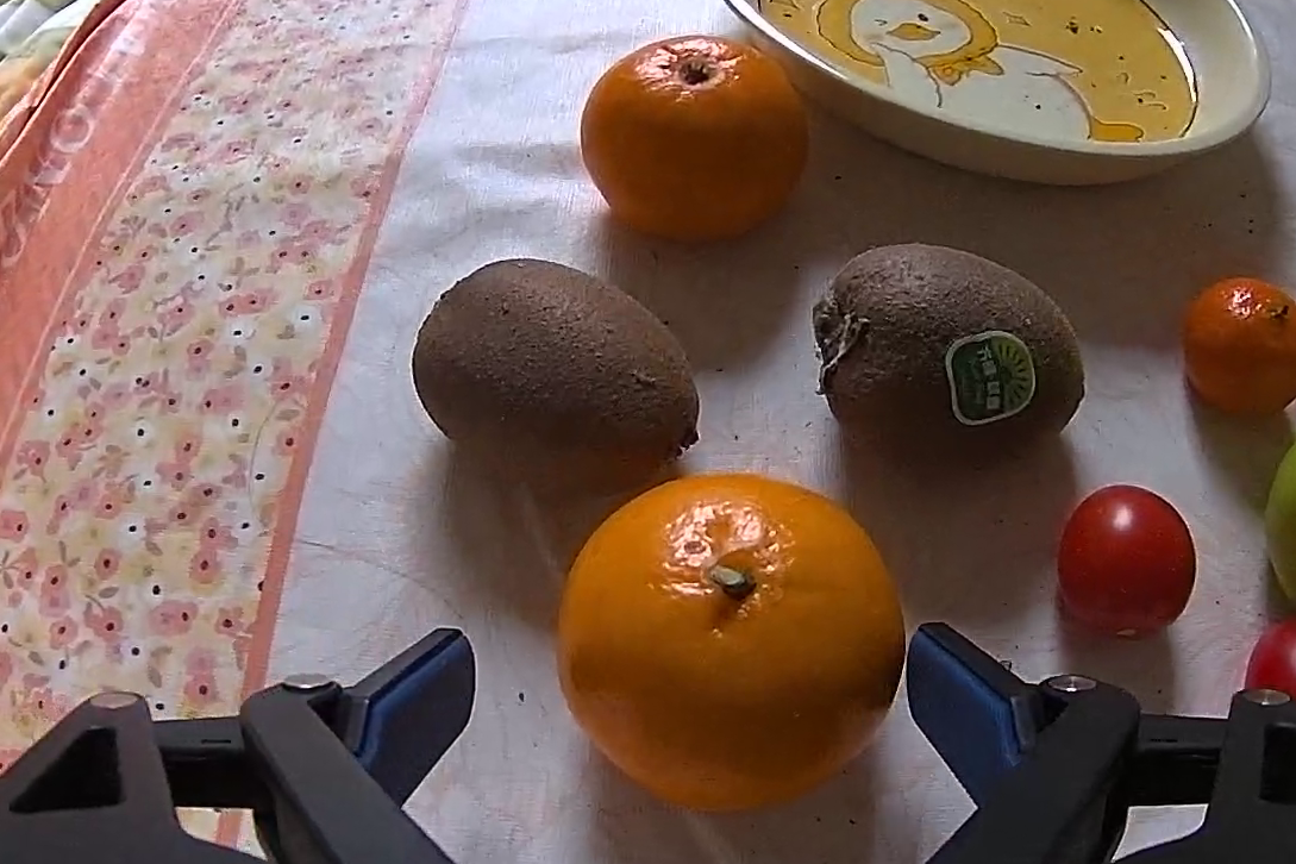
After rotating the picture half a turn, is the plain kiwi at (555, 375) on the left or right of the stickered kiwi at (949, 356)? right
Sweeping the plain kiwi at (555, 375) closer to the stickered kiwi at (949, 356): fingers go on which side of the plain kiwi at (555, 375), right or left, in the camera view? left
Which side should I shove the duck-print dish at (994, 10) from, left or right, so it slides out of the frame across the more distant side edge? right
If this photo were cut into a left photo and a right photo, which one, left or right, would the duck-print dish at (994, 10) mostly fit into? right
